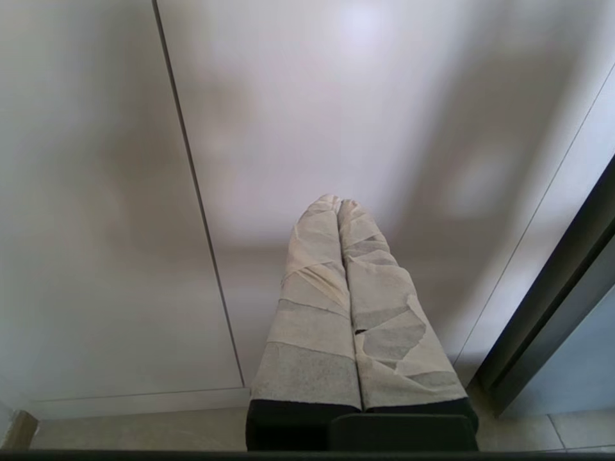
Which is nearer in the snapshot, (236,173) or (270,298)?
(236,173)

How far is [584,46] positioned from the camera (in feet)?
1.361

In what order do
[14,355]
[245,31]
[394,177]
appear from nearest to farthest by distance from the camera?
[245,31], [394,177], [14,355]

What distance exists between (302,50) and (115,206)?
293 mm

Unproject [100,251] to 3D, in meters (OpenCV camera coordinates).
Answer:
(-0.283, 0.029, 0.560)

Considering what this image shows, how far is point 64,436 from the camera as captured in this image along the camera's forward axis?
94.3 centimetres

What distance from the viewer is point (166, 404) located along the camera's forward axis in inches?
37.25

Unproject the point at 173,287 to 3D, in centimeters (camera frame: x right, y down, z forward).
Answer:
(-20.5, 8.8, 63.3)

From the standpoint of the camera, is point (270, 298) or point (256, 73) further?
point (270, 298)

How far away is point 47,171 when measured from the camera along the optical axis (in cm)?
46.0

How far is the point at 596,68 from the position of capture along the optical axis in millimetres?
435

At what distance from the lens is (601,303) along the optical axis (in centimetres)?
64.7

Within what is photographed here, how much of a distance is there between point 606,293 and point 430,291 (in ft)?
0.839

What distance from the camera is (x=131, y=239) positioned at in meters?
0.548

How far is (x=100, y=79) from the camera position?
0.392 metres

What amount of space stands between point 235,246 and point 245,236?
0.083 ft

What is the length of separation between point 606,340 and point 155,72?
843mm

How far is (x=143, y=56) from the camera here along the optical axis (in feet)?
1.247

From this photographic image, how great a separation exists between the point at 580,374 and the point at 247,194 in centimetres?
79.4

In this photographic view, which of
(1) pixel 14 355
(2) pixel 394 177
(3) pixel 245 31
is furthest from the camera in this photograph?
(1) pixel 14 355

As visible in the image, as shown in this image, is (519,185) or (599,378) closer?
(519,185)

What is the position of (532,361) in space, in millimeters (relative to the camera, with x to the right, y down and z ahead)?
(447, 261, 827)

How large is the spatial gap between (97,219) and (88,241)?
1.84 inches
